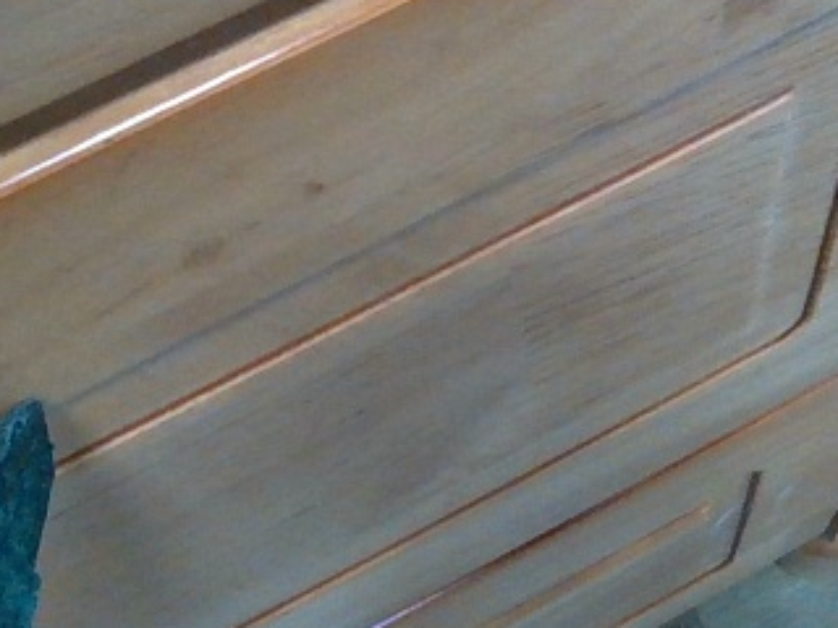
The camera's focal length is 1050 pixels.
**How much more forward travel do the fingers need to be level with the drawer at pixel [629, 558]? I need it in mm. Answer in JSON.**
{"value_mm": 86}

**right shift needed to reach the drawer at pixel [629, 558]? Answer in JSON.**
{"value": true}

